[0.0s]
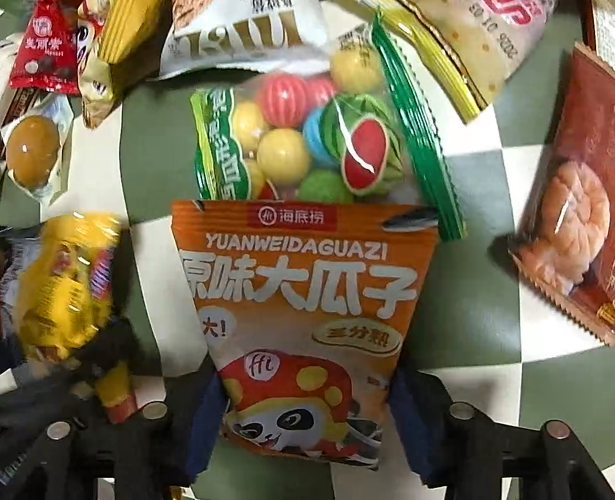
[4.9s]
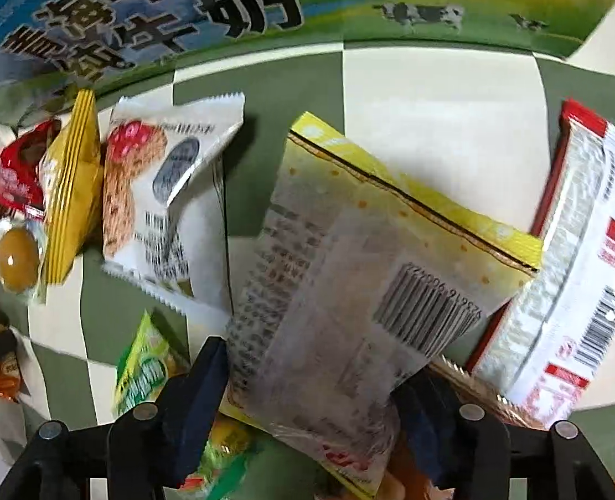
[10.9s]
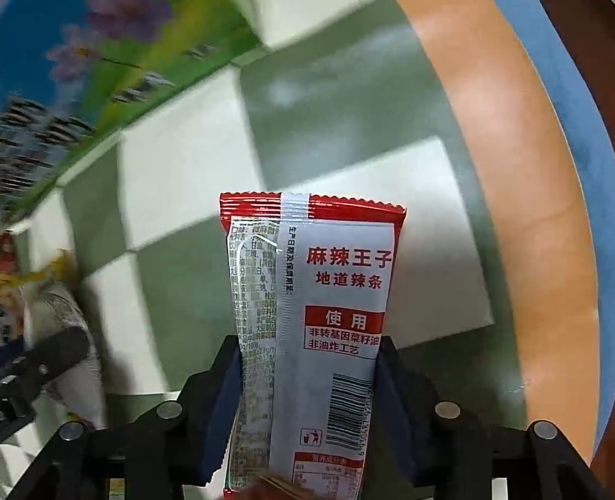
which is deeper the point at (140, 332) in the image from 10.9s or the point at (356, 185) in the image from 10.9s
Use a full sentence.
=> Looking at the point at (140, 332) in the image from 10.9s and the point at (356, 185) in the image from 10.9s, the one further back is the point at (140, 332) in the image from 10.9s.
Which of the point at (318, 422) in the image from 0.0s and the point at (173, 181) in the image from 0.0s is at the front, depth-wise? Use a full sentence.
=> Checking the point at (318, 422) in the image from 0.0s against the point at (173, 181) in the image from 0.0s, the one with less depth is the point at (318, 422) in the image from 0.0s.
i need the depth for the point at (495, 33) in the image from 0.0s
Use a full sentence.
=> The distance between the camera and the point at (495, 33) in the image from 0.0s comes out to 9.7 centimetres.
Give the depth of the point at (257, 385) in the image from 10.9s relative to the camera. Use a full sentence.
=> The distance from the camera to the point at (257, 385) in the image from 10.9s is 10.9 centimetres.
